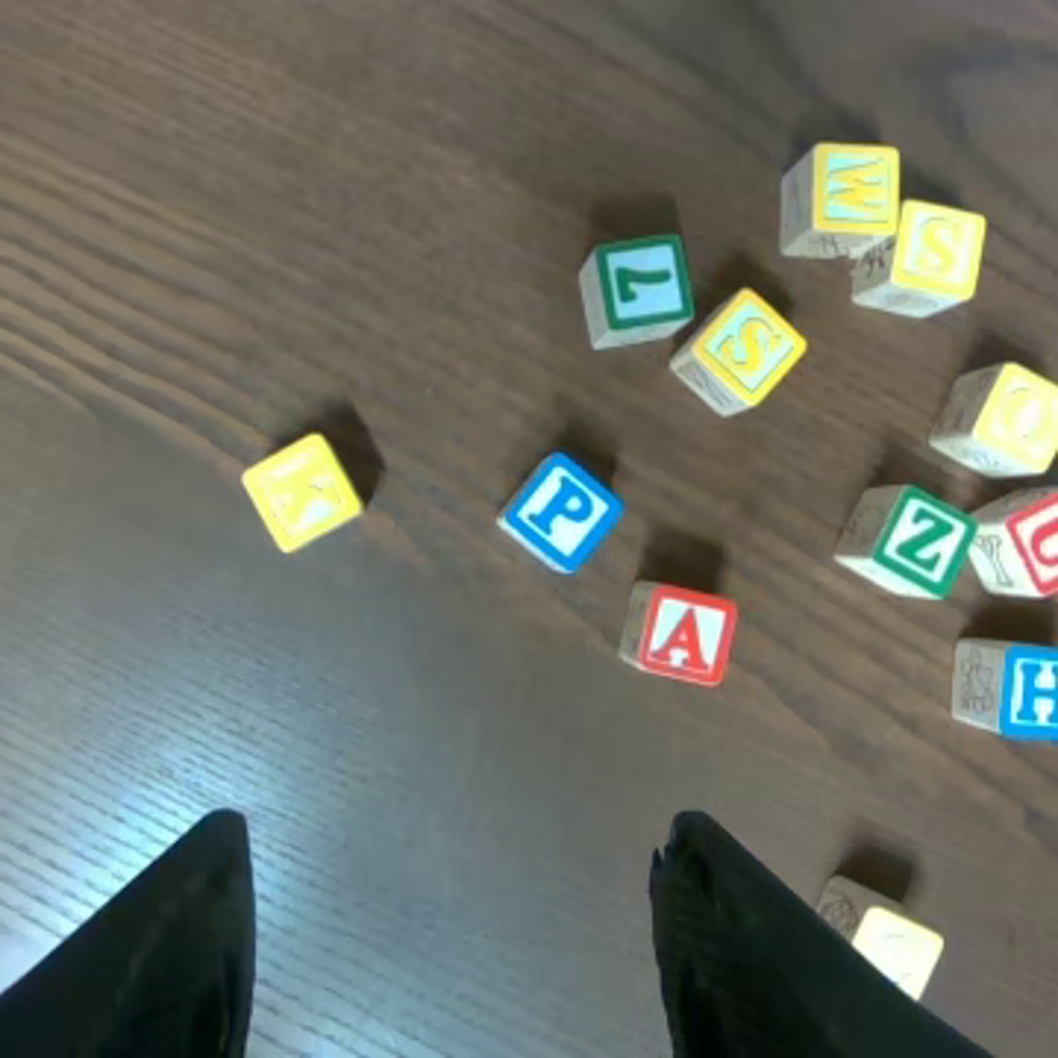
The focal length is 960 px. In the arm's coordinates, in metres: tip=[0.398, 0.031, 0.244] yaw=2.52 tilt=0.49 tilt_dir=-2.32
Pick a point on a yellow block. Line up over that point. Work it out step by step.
Yellow block: at (301, 486)
Going straight down, the gripper lands at: (398, 646)
Gap right in the image ≈ -0.033 m
Gap up in the image ≈ 0.055 m
Image right, in the arm's axes = (cos(yaw), sin(yaw)) = (cos(2.52), sin(2.52)) = (-0.813, 0.582)
Image up, in the arm's axes = (-sin(yaw), cos(yaw)) = (-0.582, -0.813)
Move = gap right * image right + gap up * image up = -0.033 * (-0.813, 0.582) + 0.055 * (-0.582, -0.813) = (-0.005, -0.064) m
Goal = tip + move = (0.398, 0.031) + (-0.005, -0.064) = (0.393, -0.033) m
Length of the move = sqrt((-0.005)^2 + (-0.064)^2) = 0.064 m
Already lined up (within 0.02 m)? 0.064 >= 0.02, so no
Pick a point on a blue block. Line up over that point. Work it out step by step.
Blue block: at (1044, 674)
Going straight down, the gripper lands at: (398, 646)
Gap right in the image ≈ 0.220 m
Gap up in the image ≈ -0.007 m
Image right, in the arm's axes = (cos(yaw), sin(yaw)) = (cos(2.52), sin(2.52)) = (-0.813, 0.582)
Image up, in the arm's axes = (-sin(yaw), cos(yaw)) = (-0.582, -0.813)
Move = gap right * image right + gap up * image up = 0.220 * (-0.813, 0.582) + (-0.007) * (-0.582, -0.813) = (-0.175, 0.134) m
Goal = tip + move = (0.398, 0.031) + (-0.175, 0.134) = (0.223, 0.165) m
Length of the move = sqrt((-0.175)^2 + 0.134^2) = 0.220 m
Already lined up (within 0.02 m)? 0.220 >= 0.02, so no
